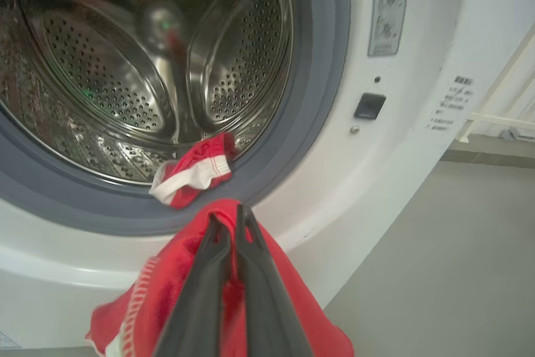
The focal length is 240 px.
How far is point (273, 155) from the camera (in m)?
0.240
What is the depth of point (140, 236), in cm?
28.1
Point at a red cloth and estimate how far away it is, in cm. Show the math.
Location: (191, 175)
Endpoints: (155, 197), (234, 146)
Apparent size = sqrt((234 - 155)^2 + (197 - 146)^2) = 94 px
True size: about 11.2 cm
Distance from the camera = focal length * true size / apparent size = 240 * 11.2 / 94 = 28.6 cm
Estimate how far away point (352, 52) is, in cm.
18.5
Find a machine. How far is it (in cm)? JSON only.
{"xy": [72, 89], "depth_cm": 50.3}
